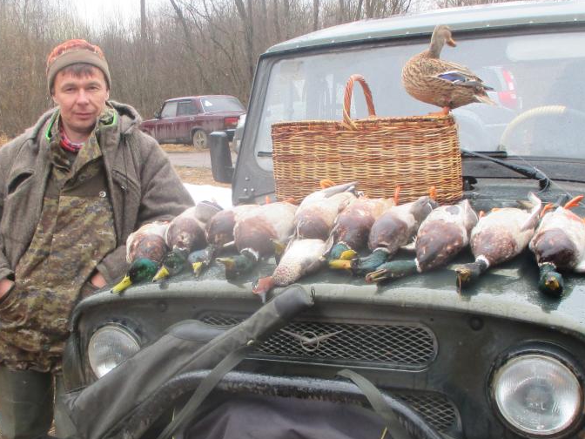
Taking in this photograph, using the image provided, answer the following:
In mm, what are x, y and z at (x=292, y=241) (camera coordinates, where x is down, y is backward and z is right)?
(66, -2406, 0)

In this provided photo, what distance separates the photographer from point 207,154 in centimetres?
1957

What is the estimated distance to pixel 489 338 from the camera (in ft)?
6.63

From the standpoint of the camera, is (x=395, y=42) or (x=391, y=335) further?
(x=395, y=42)

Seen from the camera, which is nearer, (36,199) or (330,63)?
(36,199)

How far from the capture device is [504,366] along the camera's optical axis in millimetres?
1979

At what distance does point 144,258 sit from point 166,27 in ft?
82.9

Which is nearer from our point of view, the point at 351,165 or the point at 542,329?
the point at 542,329

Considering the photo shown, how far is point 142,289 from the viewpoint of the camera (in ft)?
7.88

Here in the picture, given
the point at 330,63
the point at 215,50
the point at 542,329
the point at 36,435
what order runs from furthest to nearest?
the point at 215,50, the point at 330,63, the point at 36,435, the point at 542,329

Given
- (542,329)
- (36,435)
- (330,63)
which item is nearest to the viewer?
(542,329)

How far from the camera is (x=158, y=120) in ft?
72.7

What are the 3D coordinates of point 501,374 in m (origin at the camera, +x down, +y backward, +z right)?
(0.37, -1.98, 0.50)

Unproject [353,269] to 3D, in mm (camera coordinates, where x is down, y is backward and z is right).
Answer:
(135, -2216, 164)

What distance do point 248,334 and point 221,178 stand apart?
2.02 metres

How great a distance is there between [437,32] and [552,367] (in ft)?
4.89

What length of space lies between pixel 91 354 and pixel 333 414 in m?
0.87

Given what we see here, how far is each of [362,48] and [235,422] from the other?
2.10 m

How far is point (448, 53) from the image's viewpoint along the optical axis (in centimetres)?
349

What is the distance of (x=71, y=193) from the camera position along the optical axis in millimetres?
3018

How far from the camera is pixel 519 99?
332 centimetres

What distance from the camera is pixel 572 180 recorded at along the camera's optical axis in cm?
310

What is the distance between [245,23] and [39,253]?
18.2 m
